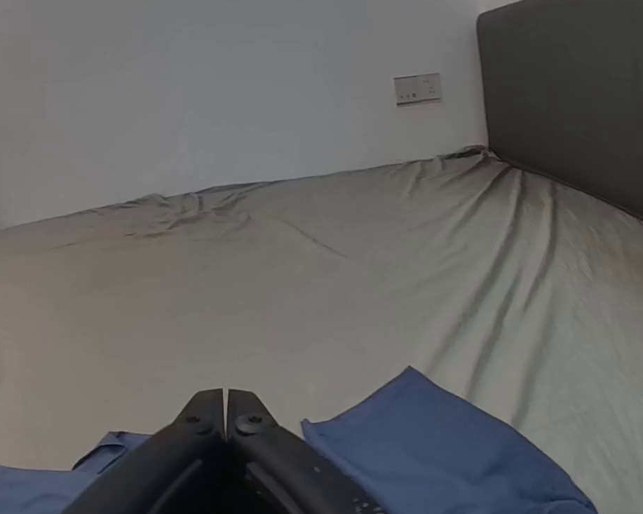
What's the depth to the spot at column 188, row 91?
Close to 120.5 cm.
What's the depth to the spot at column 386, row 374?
Close to 45.9 cm.
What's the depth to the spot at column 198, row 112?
Close to 124.0 cm.
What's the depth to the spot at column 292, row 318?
Close to 58.6 cm.
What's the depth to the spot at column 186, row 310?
Close to 63.3 cm.
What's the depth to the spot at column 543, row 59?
Close to 90.4 cm.
